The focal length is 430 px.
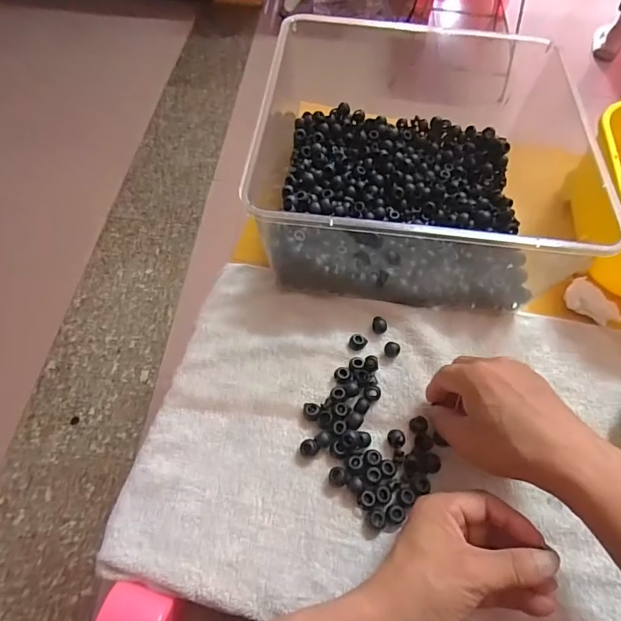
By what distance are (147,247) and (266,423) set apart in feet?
2.81

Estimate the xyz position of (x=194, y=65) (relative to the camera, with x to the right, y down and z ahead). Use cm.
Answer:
(-42.3, -89.0, 157.7)

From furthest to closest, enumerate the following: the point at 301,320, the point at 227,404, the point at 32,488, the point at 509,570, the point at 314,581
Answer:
1. the point at 32,488
2. the point at 301,320
3. the point at 227,404
4. the point at 314,581
5. the point at 509,570

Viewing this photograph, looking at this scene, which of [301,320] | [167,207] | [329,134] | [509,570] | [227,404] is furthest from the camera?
[167,207]

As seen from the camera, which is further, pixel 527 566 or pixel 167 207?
pixel 167 207

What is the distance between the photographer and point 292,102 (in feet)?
6.00

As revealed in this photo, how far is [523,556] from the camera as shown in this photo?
0.28 meters

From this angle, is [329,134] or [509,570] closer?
[509,570]

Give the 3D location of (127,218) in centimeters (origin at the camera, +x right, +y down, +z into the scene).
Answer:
(-49.0, -24.6, 116.1)

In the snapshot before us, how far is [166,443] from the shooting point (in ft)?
1.23

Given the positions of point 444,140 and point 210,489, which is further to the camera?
point 444,140

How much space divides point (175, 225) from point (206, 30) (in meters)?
1.02

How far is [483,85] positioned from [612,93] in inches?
23.17

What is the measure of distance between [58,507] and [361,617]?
0.74 m

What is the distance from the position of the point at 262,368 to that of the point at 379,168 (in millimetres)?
283

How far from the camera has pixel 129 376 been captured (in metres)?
0.93

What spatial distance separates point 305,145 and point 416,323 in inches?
10.01

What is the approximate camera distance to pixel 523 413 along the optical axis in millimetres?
300

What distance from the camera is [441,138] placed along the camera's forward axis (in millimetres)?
563

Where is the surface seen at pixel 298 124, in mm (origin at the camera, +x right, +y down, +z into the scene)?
(-15, -225, 527)

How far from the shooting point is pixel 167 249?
110.1 centimetres

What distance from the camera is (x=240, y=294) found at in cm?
45.3

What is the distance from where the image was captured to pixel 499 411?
30.5cm
